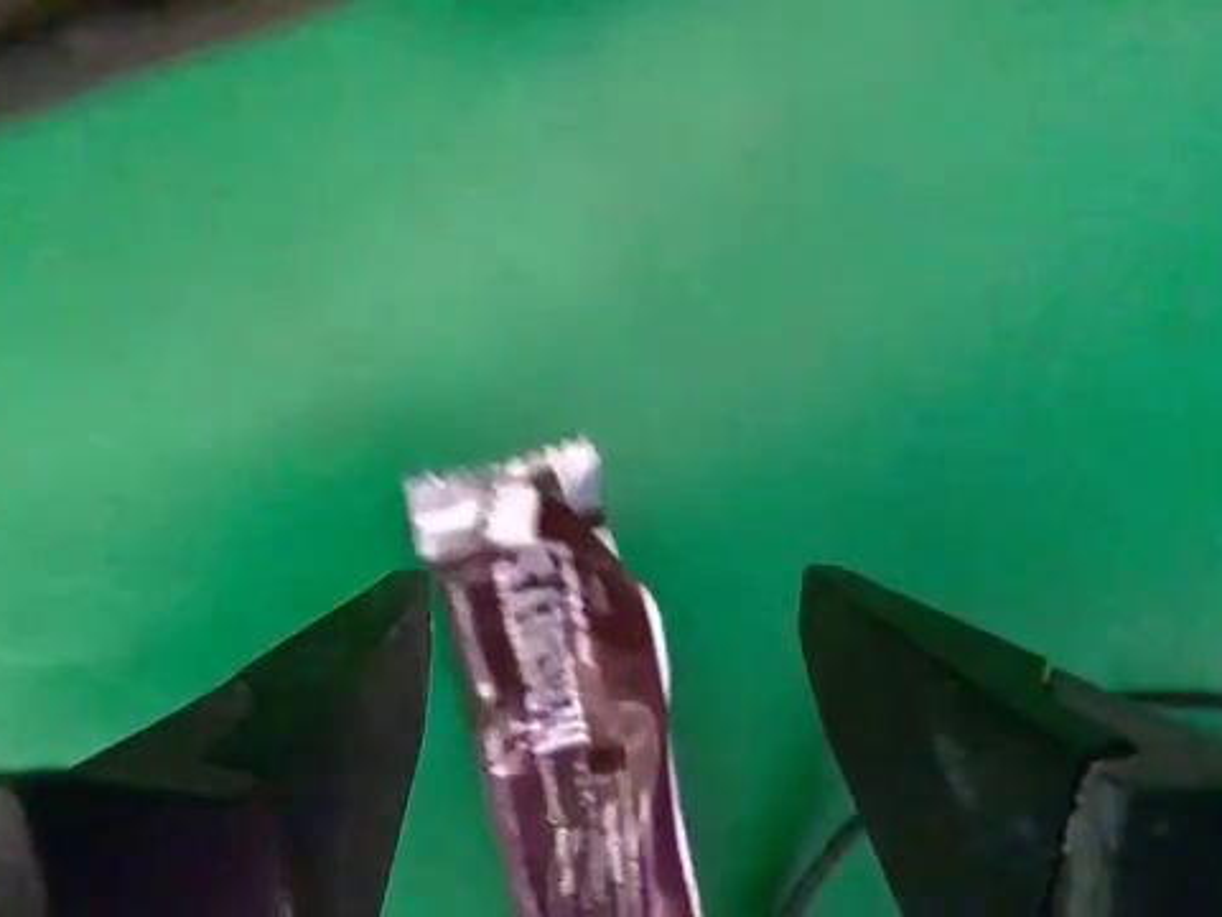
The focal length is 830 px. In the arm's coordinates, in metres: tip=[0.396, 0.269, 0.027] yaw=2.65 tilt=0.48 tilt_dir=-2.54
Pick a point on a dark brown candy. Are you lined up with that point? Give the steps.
Dark brown candy: at (558, 668)
Where the gripper would land: (591, 591)
Gap right in the picture ≈ -0.006 m
Gap up in the picture ≈ -0.011 m
Picture right, in the arm's axes = (cos(yaw), sin(yaw)) = (cos(2.65), sin(2.65)) = (-0.882, 0.472)
Picture up, in the arm's axes = (-sin(yaw), cos(yaw)) = (-0.472, -0.882)
Move = gap right × picture right + gap up × picture up = -0.006 × (-0.882, 0.472) + (-0.011) × (-0.472, -0.882) = (0.010, 0.007) m
Target = tip + move = (0.396, 0.269) + (0.010, 0.007) = (0.406, 0.276) m
Distance to move = √(0.010² + 0.007²) = 0.012 m
Lined up (within 0.02 m)? 0.012 < 0.02, so yes
